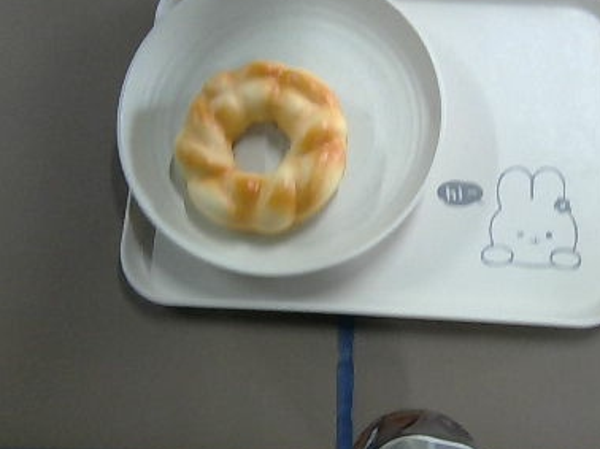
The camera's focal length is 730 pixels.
**Let me know the depth of the surface at (43,203). Give it in centimeters.**
about 48.4 centimetres

**What is the depth value of the surface at (361,251)? Give it in centimeters.**
about 41.8 centimetres

**Need depth of the surface at (80,421) from the camera. Give it in centimeters.**
about 44.6 centimetres

**Find the depth of the surface at (573,129). Give it in centimeters.**
about 45.1 centimetres

**Looking at this photo, what's the depth of the surface at (29,203)? Give it in centimeters.**
about 48.5 centimetres

